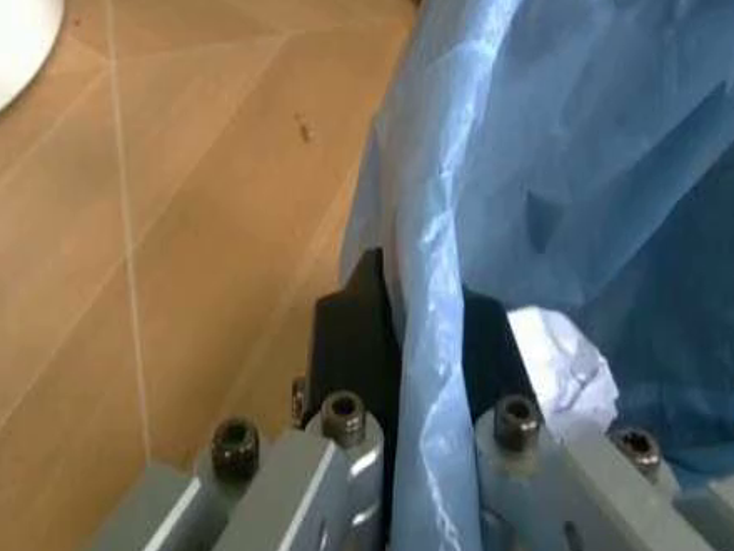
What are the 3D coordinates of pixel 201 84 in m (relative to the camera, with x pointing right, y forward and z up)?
(-0.187, 0.601, 0.161)

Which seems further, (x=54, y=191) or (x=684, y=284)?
(x=54, y=191)

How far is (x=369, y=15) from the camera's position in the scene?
687 millimetres

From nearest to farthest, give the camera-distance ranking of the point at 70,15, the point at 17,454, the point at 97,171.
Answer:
the point at 17,454
the point at 97,171
the point at 70,15

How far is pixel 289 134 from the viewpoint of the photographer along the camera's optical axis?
1.923 feet

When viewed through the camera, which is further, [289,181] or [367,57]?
[367,57]

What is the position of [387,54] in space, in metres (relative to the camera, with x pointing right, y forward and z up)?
(0.024, 0.660, 0.202)

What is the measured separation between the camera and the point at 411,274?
0.308 ft

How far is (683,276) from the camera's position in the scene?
0.719ft

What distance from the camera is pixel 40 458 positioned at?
413mm

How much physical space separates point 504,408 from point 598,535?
20 mm

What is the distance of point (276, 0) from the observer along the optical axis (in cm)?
67.8

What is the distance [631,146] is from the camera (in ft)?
0.640

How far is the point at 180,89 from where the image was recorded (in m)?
0.594

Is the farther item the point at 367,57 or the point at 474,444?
the point at 367,57

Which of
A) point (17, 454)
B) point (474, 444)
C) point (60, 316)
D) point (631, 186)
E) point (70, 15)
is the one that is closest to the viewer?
point (474, 444)

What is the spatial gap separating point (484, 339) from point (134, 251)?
0.466m

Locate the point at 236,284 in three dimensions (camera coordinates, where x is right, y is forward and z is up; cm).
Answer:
(-12.3, 50.1, -0.6)

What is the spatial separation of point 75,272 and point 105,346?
67mm

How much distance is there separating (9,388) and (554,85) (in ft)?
1.486

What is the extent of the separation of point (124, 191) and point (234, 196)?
10.8 centimetres

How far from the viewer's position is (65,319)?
46.3 cm

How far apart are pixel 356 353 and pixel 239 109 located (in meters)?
0.530
